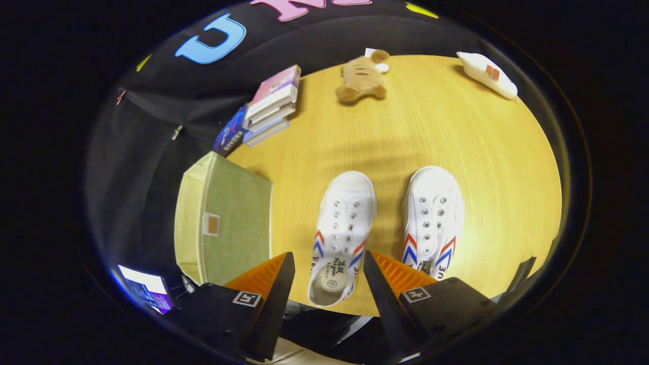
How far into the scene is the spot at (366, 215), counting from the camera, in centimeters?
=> Close to 23.4 centimeters.
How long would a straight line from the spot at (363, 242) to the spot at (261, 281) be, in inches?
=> approx 6.6 inches
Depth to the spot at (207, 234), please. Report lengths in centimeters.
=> That's 20.9 centimeters.
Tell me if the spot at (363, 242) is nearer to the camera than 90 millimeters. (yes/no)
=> No
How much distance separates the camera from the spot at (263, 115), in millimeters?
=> Roughly 397 millimeters from the viewpoint.
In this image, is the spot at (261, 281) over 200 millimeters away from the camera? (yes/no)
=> No
